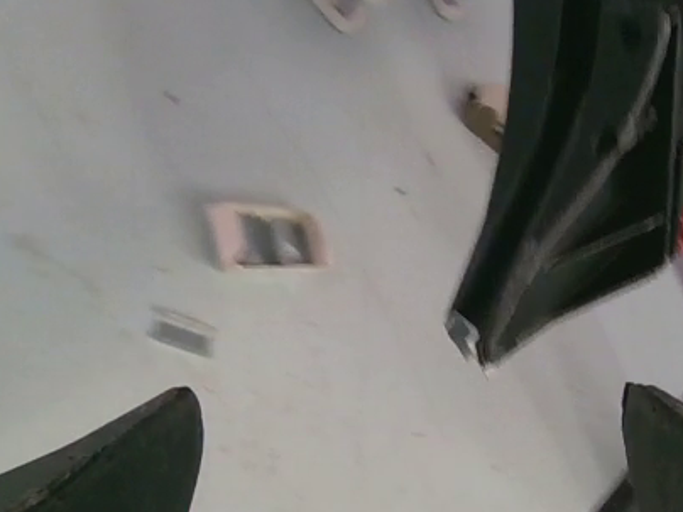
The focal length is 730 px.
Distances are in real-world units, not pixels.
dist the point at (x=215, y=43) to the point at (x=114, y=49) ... 65 millimeters
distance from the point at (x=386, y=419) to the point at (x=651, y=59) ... 237 millimeters
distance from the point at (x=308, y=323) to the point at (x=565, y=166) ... 181 millimeters
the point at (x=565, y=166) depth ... 234 millimeters
